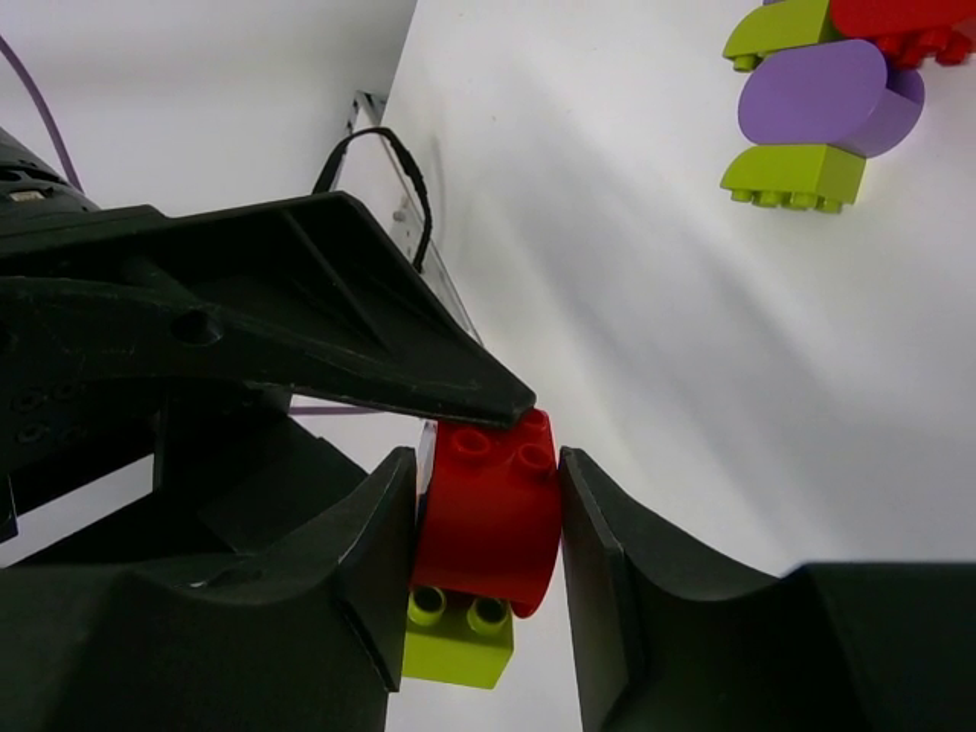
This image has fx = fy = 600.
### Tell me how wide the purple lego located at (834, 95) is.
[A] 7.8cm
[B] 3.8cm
[B]

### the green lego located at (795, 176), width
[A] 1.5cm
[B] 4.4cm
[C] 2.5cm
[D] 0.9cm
[C]

